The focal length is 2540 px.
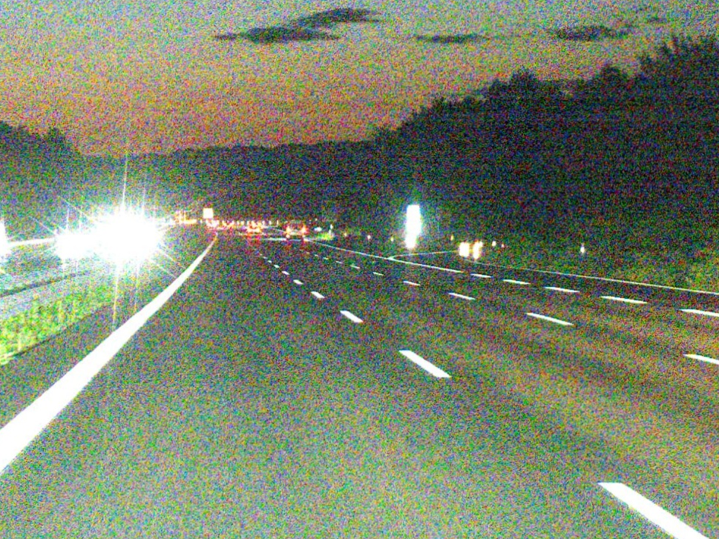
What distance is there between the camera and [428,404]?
23.2m

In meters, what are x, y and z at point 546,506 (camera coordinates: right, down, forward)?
(1.07, 1.35, 14.62)

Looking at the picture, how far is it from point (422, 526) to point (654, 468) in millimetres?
3968

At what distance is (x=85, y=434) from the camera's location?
19.2m

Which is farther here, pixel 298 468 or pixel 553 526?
pixel 298 468

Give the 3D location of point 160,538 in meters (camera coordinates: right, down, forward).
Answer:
(-1.01, 1.36, 12.85)

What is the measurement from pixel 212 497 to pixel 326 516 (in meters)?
1.17

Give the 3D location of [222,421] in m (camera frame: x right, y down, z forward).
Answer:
(-1.11, 1.23, 20.66)

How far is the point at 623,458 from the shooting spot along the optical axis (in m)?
17.7

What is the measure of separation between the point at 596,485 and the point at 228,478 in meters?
2.30

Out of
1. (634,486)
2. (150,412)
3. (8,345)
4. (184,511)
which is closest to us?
(184,511)

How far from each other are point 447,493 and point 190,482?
1584 millimetres

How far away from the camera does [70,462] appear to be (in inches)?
659

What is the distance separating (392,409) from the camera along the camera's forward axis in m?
22.4

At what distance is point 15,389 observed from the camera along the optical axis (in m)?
24.6

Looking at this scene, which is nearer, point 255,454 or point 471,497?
point 471,497

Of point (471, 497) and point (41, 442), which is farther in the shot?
point (41, 442)

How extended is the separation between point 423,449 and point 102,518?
16.6 feet

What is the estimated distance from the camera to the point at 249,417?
21169 mm

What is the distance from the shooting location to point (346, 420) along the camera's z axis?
819 inches

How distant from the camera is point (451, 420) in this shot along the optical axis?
68.9 ft

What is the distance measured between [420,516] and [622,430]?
22.0 ft

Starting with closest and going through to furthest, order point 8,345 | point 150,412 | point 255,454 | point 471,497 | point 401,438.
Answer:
point 471,497, point 255,454, point 401,438, point 150,412, point 8,345
